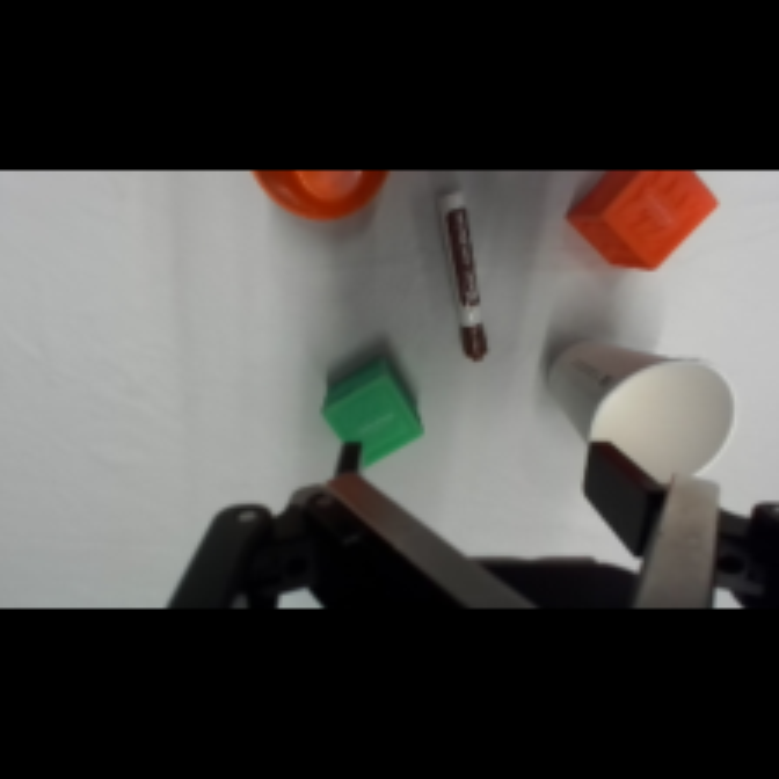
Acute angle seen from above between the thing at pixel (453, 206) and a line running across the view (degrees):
77
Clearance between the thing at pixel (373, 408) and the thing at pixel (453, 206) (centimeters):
5.2
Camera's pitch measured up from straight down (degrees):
19
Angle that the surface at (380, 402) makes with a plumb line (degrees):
87
